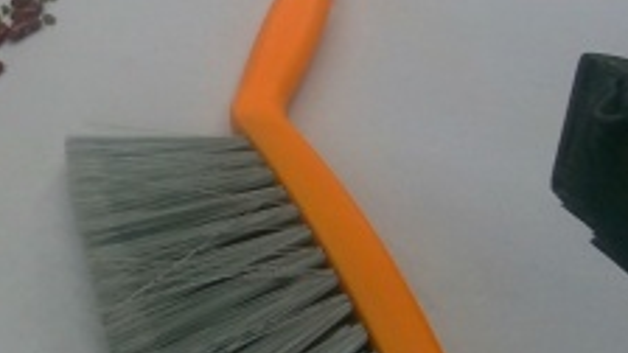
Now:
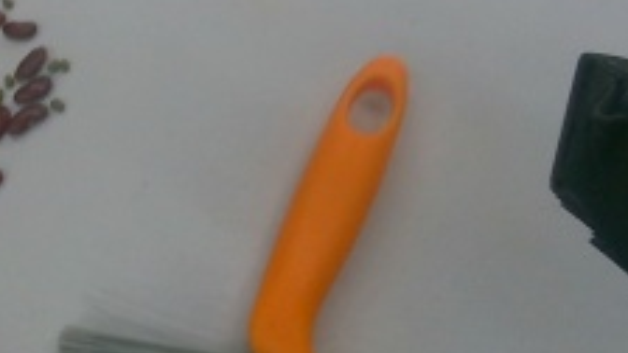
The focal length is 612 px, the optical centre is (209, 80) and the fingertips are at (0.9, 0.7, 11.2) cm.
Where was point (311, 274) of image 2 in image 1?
[280, 70]
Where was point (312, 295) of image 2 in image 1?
[282, 83]
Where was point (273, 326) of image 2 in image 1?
[252, 100]
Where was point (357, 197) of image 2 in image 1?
[309, 22]
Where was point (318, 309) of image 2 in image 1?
[292, 95]
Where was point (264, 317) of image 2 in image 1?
[244, 98]
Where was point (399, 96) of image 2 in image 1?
out of view
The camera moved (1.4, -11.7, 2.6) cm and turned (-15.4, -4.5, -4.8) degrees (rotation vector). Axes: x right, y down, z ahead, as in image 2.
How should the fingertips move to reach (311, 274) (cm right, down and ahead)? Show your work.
Match in image 1: (280, 70)
Lens distortion: small
Without the rotation = (280, 70) rotated by (15.4, 4.5, 4.8) degrees = (341, -92)
Shift in y = -92 - 274 = -366 px
Pixels from centre = -92 - 80 = -172 px
Depth = (focal length × move down - pixels from centre × move ahead) / shift = (612 × (-11.7) - (-172) × 2.6) / (-366) = (-7160.4 - (-447.2)) / (-366) = -6713.2 / (-366) = 18.3 cm
Right of the camera = (x - centre x) × depth / focal length = (311 - 209) × 18.3 / 612 = 3.1 cm
Down from the camera = (y - centre y) × depth / focal length = (274 - 80) × 18.3 / 612 = 5.8 cm
Offset = (right, down, depth) - fingertips = (3.1, 5.8, 18.3) - (0.9, 0.7, 11.2) = (2.2, 5.1, 7.1) cm
Between the fingers? no
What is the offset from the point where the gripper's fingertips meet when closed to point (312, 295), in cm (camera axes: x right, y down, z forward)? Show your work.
Match in image 1: (282, 83)
Lens distortion: small
Without the rotation = (282, 83) rotated by (15.4, 4.5, 4.8) degrees = (342, -78)
Shift in y = -78 - 295 = -373 px
Pixels from centre = -78 - 80 = -158 px
Depth = (focal length × move down - pixels from centre × move ahead) / shift = (612 × (-11.7) - (-158) × 2.6) / (-373) = (-7160.4 - (-410.8)) / (-373) = -6749.6 / (-373) = 18.1 cm
Right of the camera = (x - centre x) × depth / focal length = (312 - 209) × 18.1 / 612 = 3.0 cm
Down from the camera = (y - centre y) × depth / focal length = (295 - 80) × 18.1 / 612 = 6.4 cm
Offset = (right, down, depth) - fingertips = (3.0, 6.4, 18.1) - (0.9, 0.7, 11.2) = (2.1, 5.7, 6.9) cm
Between the fingers? no
